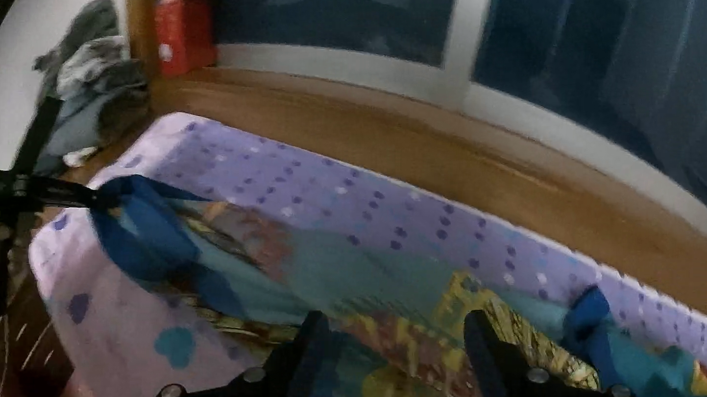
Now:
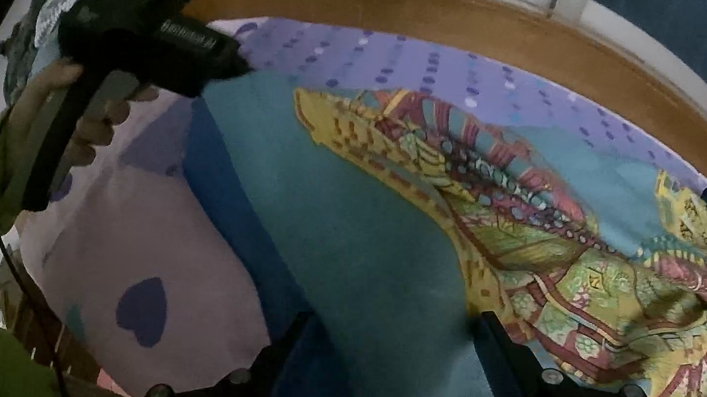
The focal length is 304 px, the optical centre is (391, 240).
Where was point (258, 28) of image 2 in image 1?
[195, 129]
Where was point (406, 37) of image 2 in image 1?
[286, 145]
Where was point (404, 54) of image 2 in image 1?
[273, 163]
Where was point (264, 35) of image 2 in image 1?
[195, 137]
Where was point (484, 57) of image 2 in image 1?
[340, 161]
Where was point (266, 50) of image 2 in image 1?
[190, 152]
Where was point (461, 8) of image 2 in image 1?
[326, 117]
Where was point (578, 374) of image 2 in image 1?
out of view
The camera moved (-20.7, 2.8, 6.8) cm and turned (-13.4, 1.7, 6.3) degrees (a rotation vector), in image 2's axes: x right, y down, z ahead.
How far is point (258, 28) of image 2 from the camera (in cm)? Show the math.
In image 1: (195, 129)
Lens distortion: too large to triangulate
Depth: about 30.0 cm
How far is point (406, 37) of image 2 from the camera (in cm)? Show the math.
In image 1: (286, 145)
Lens distortion: too large to triangulate
Depth: about 30.7 cm
